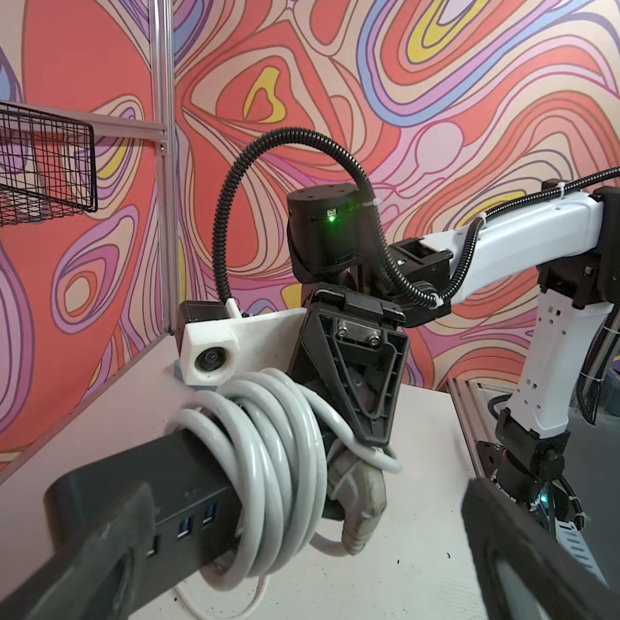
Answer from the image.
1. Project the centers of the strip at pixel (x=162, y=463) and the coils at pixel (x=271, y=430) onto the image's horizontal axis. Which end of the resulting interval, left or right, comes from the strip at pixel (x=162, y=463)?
left
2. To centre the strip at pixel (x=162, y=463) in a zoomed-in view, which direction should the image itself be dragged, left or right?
right
